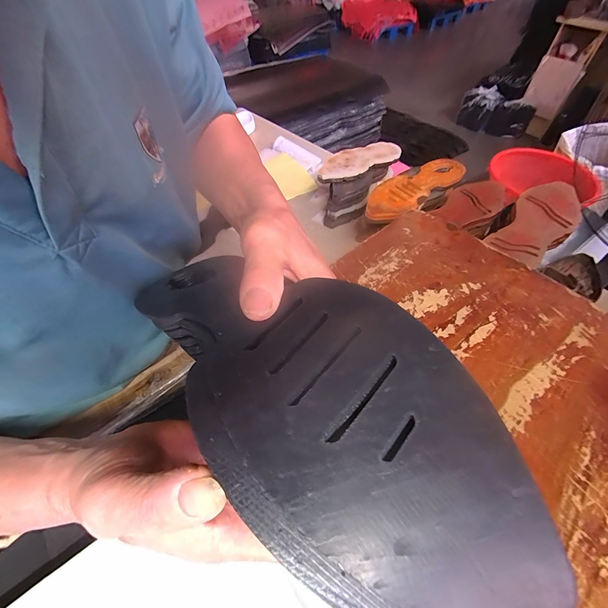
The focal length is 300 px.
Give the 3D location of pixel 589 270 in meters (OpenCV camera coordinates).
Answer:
(0.586, -0.069, 0.609)

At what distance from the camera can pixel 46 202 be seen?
0.542 feet

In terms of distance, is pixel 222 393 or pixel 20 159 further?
pixel 20 159

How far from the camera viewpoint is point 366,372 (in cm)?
12.9

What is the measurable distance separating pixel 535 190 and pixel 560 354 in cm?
41.8

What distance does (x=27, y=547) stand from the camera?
0.242 m

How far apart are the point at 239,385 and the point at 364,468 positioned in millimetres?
59

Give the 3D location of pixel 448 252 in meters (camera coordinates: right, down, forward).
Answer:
(0.211, -0.075, 0.433)

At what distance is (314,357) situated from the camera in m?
0.135

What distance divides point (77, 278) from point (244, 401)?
158 millimetres

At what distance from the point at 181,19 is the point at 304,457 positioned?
341 millimetres

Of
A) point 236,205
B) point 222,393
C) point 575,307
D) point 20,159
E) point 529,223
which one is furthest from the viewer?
point 529,223

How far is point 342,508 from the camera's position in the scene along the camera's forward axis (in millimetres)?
102

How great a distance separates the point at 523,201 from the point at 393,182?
0.830 feet

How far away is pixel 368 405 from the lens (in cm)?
12.1

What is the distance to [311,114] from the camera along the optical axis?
4.787 feet

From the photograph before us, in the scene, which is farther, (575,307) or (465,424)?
(575,307)

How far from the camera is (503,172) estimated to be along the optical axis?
123.2 cm

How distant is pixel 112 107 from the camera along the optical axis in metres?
0.193

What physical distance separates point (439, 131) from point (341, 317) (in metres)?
2.455

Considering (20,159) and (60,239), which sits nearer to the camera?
(20,159)

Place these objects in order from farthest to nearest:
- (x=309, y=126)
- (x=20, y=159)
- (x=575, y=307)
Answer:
(x=309, y=126) > (x=575, y=307) > (x=20, y=159)

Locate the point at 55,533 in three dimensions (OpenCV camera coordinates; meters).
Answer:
(-0.209, 0.193, 0.250)
